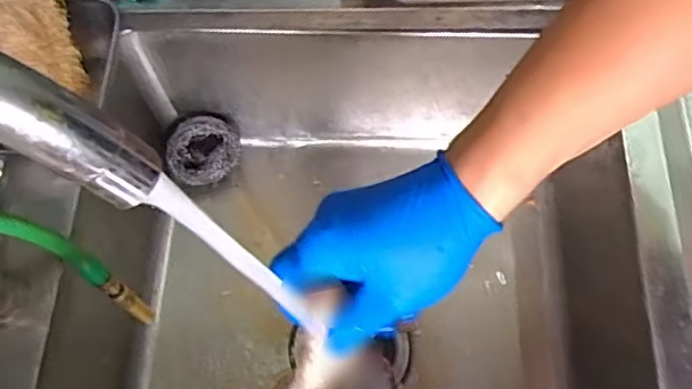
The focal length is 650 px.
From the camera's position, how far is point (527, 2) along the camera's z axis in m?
0.49

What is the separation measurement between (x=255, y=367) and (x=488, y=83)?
0.35 m

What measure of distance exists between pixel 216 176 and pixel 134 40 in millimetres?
165

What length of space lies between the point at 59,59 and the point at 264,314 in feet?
1.00

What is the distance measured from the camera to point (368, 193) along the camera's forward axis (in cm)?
35.3

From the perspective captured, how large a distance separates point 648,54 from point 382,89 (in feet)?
1.12

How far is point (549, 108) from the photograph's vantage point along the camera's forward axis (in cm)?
31.9

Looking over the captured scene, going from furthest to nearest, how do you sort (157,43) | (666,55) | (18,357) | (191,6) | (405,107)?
(405,107) > (157,43) > (191,6) > (18,357) > (666,55)

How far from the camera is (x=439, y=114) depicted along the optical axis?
0.66 meters

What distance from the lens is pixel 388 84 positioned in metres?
0.62

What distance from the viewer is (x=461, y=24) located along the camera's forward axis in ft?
1.73

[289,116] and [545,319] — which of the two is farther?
[289,116]

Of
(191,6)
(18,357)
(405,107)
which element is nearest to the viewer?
(18,357)

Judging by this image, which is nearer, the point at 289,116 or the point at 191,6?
the point at 191,6

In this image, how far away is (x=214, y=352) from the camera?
62.0cm

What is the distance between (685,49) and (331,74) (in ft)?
1.15

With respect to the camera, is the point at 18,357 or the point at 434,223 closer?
the point at 434,223

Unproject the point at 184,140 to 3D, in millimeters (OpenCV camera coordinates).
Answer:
(-164, -55, 663)

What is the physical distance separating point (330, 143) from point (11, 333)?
367mm

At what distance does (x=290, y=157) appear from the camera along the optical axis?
702mm

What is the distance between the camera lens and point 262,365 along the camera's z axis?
62.4 cm

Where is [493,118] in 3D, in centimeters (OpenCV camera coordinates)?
(7.7, -3.9, 33.9)

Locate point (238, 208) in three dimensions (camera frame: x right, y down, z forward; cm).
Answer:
(-11.4, 1.5, 69.1)
